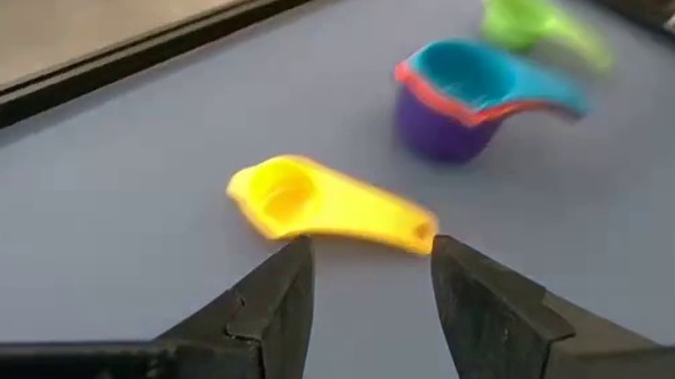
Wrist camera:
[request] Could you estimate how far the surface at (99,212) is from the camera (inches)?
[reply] 10.6 inches.
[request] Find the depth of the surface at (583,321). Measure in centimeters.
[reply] 6.4 centimeters.
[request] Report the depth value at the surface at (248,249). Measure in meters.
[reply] 0.269 meters.
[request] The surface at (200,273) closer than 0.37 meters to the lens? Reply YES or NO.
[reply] YES.
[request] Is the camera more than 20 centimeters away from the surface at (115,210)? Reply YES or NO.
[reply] YES.
